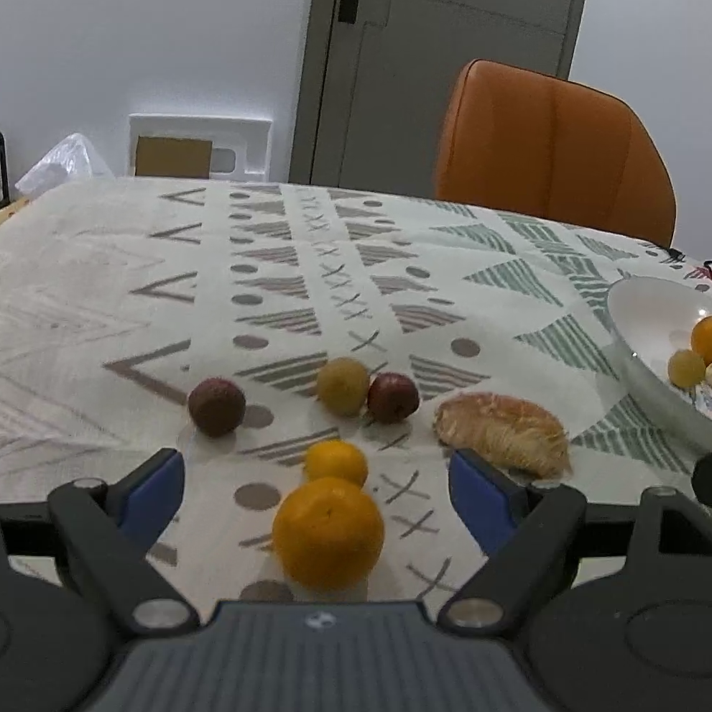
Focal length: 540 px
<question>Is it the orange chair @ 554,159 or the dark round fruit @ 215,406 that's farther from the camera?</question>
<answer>the orange chair</answer>
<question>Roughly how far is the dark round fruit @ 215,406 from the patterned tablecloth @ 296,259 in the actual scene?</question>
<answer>approximately 7.1 inches</answer>
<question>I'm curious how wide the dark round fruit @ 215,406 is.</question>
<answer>approximately 1.0 inches</answer>
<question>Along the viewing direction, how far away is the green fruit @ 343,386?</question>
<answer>approximately 9.8 inches</answer>
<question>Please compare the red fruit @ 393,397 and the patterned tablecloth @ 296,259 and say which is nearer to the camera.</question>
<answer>the red fruit</answer>
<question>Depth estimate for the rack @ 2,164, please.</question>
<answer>approximately 60.7 inches</answer>
